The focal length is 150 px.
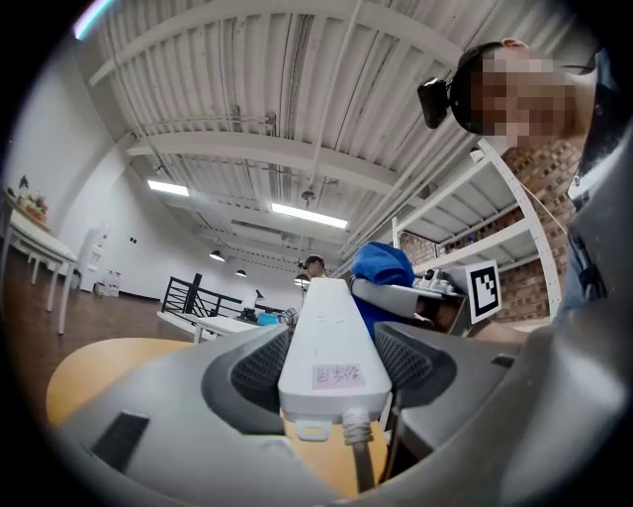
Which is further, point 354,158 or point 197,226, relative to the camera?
point 197,226

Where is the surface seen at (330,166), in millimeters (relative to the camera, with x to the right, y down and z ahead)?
(56, -952, 1579)

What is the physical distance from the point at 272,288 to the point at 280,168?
11.618ft

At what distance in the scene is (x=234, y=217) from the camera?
2.855 m

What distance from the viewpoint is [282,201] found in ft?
8.919

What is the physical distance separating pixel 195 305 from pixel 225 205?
8.318 feet

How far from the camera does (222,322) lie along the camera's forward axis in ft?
4.003

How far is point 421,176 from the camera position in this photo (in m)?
1.511

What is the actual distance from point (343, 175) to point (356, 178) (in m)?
0.158

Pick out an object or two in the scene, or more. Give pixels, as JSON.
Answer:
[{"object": "power strip", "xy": [331, 347]}, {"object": "blue cloth", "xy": [381, 266]}]

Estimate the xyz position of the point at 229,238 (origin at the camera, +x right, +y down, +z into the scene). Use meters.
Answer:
(-2.850, -0.351, 3.979)

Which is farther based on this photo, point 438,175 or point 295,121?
point 438,175

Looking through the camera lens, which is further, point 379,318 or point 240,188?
point 240,188

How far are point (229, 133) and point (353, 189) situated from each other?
1924mm

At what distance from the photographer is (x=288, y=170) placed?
2032mm

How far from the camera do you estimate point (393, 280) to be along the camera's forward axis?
0.143 m

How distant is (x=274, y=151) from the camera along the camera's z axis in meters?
1.460

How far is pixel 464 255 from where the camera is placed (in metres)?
0.610
